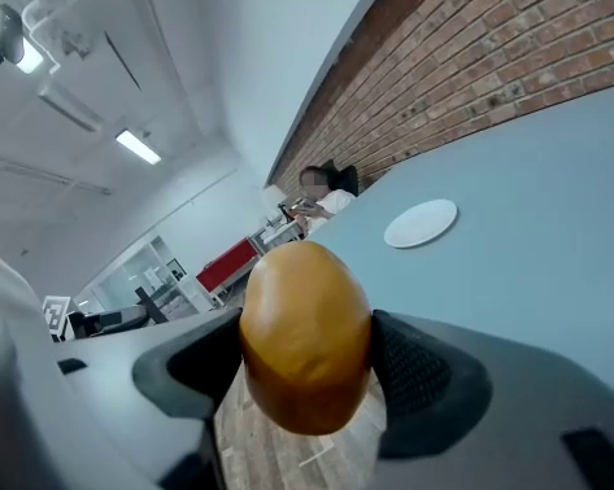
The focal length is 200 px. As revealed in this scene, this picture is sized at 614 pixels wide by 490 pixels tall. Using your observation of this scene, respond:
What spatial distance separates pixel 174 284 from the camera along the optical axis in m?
4.942

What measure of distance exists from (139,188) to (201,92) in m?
2.424

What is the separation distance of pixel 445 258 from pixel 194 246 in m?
4.213

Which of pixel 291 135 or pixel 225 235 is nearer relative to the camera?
pixel 291 135

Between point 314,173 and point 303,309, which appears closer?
point 303,309

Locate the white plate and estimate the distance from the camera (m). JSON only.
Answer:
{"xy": [419, 223], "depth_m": 0.366}

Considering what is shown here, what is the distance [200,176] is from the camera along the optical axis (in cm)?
355.1

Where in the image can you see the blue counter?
(583,205)

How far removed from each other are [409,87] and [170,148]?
4087 mm

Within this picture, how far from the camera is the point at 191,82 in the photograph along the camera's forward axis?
1844mm

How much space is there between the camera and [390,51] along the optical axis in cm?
55.2

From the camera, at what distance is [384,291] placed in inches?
11.85

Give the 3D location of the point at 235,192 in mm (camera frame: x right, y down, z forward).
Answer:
(-1484, -1061, 3798)

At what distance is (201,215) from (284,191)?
70.73 inches

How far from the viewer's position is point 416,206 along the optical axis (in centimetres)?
41.6

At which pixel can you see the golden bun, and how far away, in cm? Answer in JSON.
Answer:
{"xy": [308, 328], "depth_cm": 7.3}

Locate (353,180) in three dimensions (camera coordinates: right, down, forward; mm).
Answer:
(303, -408, 1188)

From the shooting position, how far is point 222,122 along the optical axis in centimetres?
308.4

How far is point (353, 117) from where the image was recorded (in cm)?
101.3
